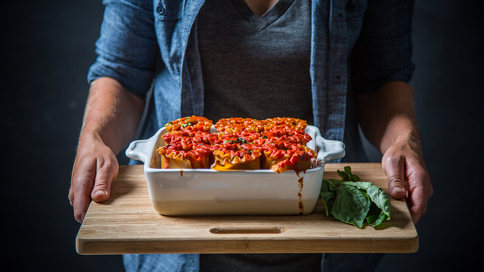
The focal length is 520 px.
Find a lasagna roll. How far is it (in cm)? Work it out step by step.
Pixel: (287, 156)
Opposite edges: (264, 155), (314, 157)
Size in pixels = √((314 - 264)² + (157 - 155)²) = 50 px
Physical size ≈ 6.9 cm
Distance from the camera = focal length · physical size / size in pixels = 520 · 6.9 / 50 = 71.8 cm
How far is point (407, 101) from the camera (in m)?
1.010
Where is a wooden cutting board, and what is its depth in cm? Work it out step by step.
Pixel: (233, 231)
Opposite edges: (81, 226), (415, 228)
Size in pixels = √((415 - 81)² + (228 - 226)²) = 334 px
Physical size ≈ 44.3 cm
Distance from the camera = focal length · physical size / size in pixels = 520 · 44.3 / 334 = 69.0 cm
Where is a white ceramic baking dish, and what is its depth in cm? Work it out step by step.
Pixel: (234, 183)
Opposite edges: (149, 183), (321, 181)
Size in pixels = √((321 - 149)² + (183 - 181)²) = 172 px
Physical size ≈ 23.6 cm
Distance from the camera = focal length · physical size / size in pixels = 520 · 23.6 / 172 = 71.3 cm
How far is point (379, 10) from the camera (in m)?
1.021
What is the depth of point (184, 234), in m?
0.687
